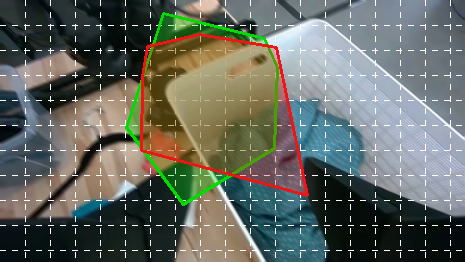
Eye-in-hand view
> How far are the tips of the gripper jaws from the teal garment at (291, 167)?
19.9 cm
